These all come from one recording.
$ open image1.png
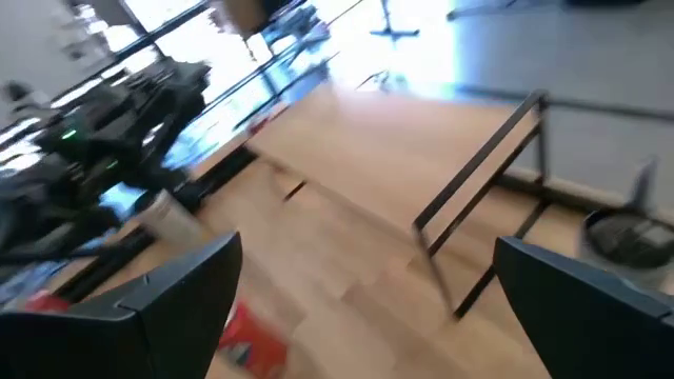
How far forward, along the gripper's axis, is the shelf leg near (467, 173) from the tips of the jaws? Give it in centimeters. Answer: 20.9
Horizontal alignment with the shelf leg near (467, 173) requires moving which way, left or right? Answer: right
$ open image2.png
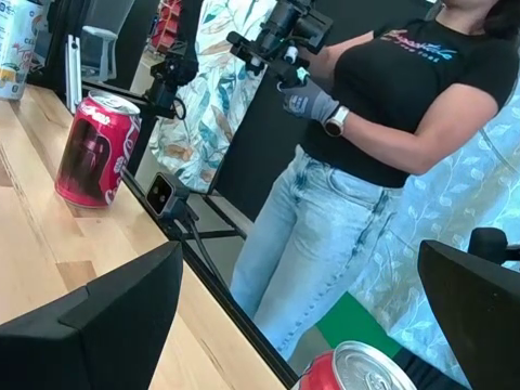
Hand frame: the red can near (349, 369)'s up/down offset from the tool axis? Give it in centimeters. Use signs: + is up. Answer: -9.9
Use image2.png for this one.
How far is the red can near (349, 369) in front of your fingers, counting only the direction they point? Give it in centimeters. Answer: 5.2
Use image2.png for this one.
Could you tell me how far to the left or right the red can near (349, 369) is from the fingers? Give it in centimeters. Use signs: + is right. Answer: +3.2
